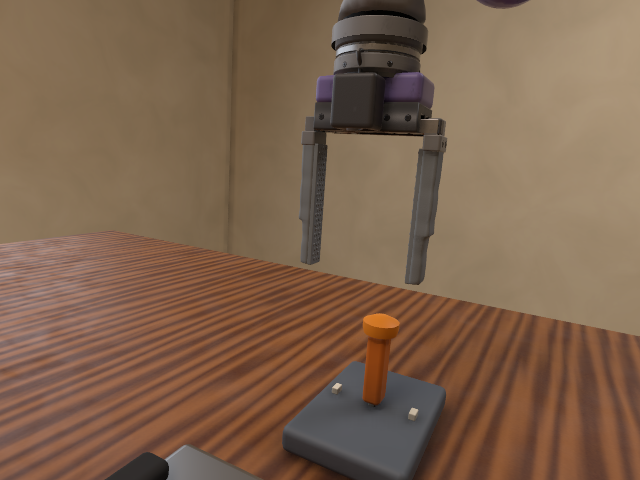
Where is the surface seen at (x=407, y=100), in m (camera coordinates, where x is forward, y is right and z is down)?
(0.287, 0.060, -0.095)

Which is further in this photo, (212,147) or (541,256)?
(212,147)

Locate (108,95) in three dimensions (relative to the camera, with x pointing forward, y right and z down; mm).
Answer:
(2387, -1204, -822)

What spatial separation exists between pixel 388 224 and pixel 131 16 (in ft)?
6.570

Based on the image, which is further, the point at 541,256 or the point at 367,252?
the point at 367,252

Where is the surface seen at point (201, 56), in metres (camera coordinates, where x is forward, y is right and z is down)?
(2.959, -0.836, -1.294)

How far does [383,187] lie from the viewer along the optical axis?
280.8 cm

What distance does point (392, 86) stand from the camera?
289 millimetres

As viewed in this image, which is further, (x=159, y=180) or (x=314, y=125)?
(x=159, y=180)

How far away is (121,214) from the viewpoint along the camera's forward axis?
101.30 inches

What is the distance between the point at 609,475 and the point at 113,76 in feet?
8.994

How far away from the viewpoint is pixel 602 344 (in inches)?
23.08

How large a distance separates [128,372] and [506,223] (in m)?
2.442

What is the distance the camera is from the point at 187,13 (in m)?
2.797

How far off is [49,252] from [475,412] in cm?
87.3

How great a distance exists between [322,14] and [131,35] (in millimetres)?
1233

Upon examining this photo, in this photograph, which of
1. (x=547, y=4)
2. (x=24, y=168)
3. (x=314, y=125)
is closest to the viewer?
(x=314, y=125)

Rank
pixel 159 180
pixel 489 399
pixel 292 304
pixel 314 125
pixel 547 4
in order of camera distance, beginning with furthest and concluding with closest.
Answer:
1. pixel 159 180
2. pixel 547 4
3. pixel 292 304
4. pixel 489 399
5. pixel 314 125

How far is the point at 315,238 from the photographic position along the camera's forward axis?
353mm

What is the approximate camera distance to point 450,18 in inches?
97.56

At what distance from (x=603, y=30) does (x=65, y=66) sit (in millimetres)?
2768

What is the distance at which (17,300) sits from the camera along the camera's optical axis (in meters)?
0.603

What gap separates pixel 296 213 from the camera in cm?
315.2
